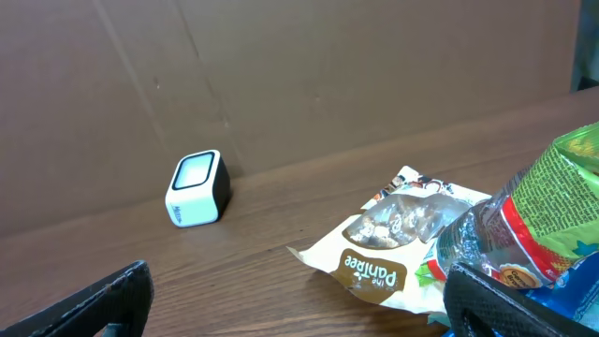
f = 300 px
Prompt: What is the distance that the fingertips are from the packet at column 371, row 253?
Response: 0.228 metres

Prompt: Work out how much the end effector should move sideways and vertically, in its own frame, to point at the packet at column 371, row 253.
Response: right: 0.074 metres, down: 0.133 metres

